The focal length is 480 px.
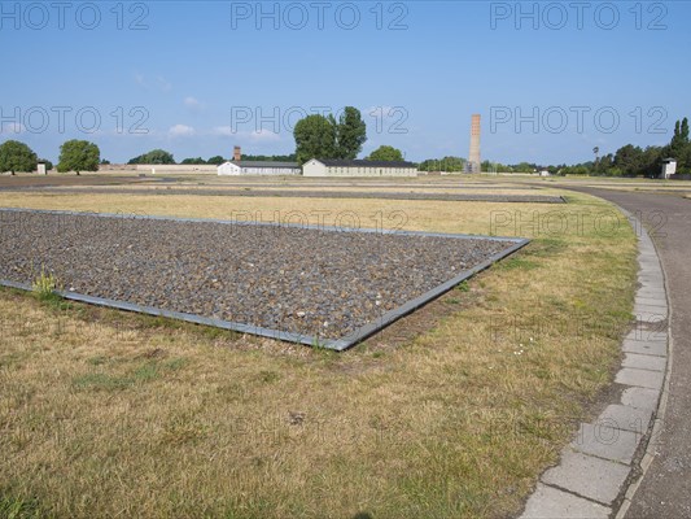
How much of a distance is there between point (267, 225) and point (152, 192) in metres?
21.9

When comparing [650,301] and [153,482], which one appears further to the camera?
[650,301]

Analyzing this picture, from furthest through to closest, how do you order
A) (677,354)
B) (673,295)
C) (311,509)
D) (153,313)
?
(673,295), (153,313), (677,354), (311,509)

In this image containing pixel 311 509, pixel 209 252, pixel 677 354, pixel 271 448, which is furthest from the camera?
pixel 209 252

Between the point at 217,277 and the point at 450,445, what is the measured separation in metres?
5.19

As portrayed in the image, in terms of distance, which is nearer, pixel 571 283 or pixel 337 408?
pixel 337 408

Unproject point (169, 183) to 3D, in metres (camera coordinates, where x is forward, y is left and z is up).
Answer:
(54.56, 19.68, 8.47)

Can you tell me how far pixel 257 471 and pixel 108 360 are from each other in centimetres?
231

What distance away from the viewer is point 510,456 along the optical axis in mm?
2791

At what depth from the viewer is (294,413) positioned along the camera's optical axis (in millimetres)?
3334

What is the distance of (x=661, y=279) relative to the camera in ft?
24.4

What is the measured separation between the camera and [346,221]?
15.5 m

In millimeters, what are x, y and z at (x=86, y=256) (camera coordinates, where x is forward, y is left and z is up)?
(9112, 4813, 60)

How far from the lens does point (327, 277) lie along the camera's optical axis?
7.26m

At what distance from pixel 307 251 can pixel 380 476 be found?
7.13m

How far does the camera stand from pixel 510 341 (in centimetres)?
473

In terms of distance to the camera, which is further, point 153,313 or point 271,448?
point 153,313

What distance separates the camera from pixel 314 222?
1503 cm

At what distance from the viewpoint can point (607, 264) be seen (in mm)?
8638

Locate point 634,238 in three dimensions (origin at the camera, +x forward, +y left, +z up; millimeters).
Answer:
(11903, -7230, 534)

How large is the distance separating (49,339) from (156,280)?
237 centimetres

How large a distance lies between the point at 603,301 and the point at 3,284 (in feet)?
27.0

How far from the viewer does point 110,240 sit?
1086 centimetres
